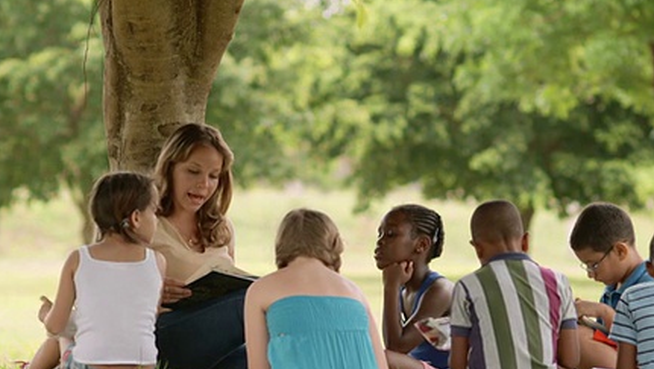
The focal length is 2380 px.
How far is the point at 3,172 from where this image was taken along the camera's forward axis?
47.9 meters

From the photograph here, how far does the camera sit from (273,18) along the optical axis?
1859 inches

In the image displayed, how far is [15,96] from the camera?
154 feet

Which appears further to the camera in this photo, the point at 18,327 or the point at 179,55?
the point at 18,327

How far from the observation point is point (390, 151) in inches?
2197

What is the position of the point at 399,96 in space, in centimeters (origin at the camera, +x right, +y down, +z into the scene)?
(170, -205, 5560)

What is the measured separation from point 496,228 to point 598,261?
4.32 feet

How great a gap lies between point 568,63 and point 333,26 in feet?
40.8

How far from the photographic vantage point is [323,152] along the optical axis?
57308mm

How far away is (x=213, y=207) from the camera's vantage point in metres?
13.7

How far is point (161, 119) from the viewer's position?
48.6 ft

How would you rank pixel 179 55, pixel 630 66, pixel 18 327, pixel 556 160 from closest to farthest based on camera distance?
1. pixel 179 55
2. pixel 18 327
3. pixel 630 66
4. pixel 556 160

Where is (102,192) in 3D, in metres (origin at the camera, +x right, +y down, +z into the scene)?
(-1.14, 0.04, 12.16)

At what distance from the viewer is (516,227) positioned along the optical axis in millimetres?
11638

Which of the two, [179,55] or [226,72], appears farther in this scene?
[226,72]

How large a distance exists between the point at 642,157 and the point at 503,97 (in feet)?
24.6

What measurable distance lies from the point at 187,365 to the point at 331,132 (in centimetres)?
4228

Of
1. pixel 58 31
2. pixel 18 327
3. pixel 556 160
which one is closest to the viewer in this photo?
pixel 18 327

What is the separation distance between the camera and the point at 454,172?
55.7 meters

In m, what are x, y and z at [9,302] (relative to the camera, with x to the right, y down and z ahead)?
(-5.05, 1.89, 38.03)

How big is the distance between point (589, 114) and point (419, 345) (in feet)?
134

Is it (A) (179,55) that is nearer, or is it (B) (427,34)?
(A) (179,55)

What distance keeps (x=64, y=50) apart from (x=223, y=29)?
2965 centimetres
